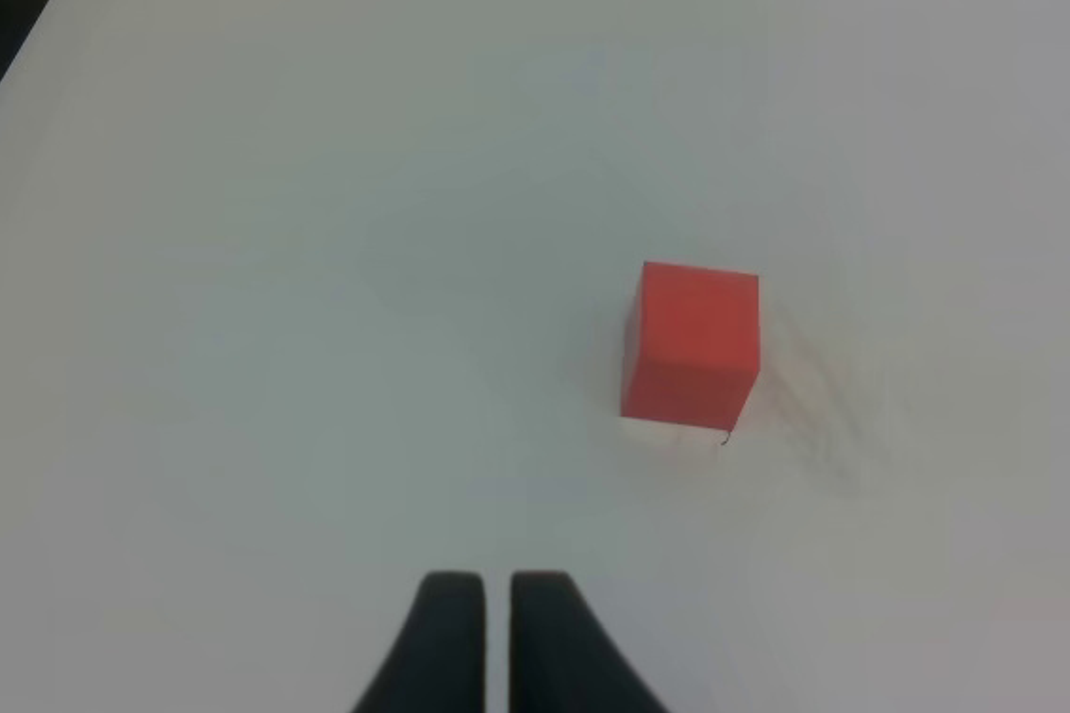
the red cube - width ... 4.3 cm.
